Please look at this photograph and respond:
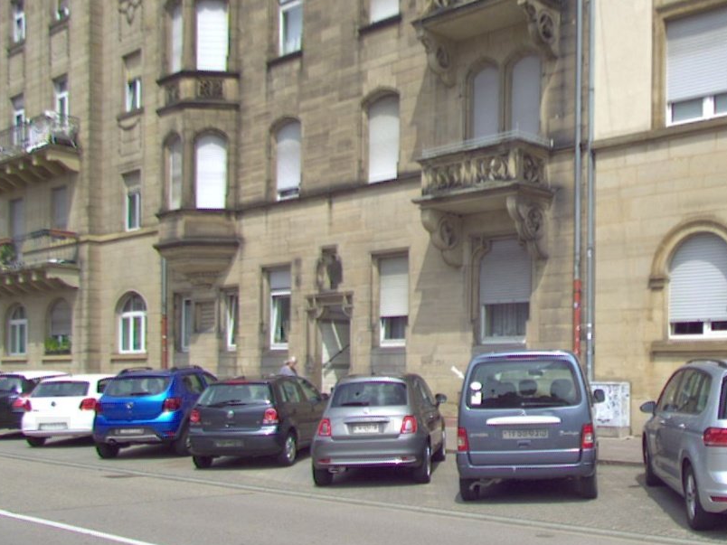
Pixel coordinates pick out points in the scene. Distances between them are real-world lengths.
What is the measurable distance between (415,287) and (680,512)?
11.1m

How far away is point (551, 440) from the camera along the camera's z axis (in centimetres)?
1001

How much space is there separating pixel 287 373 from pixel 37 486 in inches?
328

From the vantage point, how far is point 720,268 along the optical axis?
14872 mm

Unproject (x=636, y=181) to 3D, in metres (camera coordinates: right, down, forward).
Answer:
(4.95, -1.63, 16.06)

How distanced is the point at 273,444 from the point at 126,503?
3058 mm

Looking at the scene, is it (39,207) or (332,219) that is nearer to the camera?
(332,219)

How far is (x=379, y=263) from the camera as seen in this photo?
69.7ft

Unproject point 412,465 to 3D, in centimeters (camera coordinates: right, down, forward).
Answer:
(67, 252, 1199)

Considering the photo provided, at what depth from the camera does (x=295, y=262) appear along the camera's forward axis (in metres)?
23.4

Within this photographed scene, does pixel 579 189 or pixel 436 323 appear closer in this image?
pixel 579 189

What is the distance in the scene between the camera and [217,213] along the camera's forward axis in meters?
25.5

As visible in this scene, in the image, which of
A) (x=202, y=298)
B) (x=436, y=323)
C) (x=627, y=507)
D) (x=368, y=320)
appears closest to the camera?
(x=627, y=507)

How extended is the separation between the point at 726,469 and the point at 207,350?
64.5 ft

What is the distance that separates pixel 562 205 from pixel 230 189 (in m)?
11.0

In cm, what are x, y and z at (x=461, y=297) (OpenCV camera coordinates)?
(209, 51, 1898)

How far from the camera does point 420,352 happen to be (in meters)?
19.8

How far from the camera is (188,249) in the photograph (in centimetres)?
2508

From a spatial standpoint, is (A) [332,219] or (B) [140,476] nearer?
(B) [140,476]

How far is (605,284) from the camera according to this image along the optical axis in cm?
1635

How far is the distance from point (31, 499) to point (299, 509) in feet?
11.7

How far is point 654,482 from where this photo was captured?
35.6 ft

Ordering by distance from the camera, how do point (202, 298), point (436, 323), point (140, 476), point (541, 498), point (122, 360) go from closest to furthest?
point (541, 498)
point (140, 476)
point (436, 323)
point (202, 298)
point (122, 360)
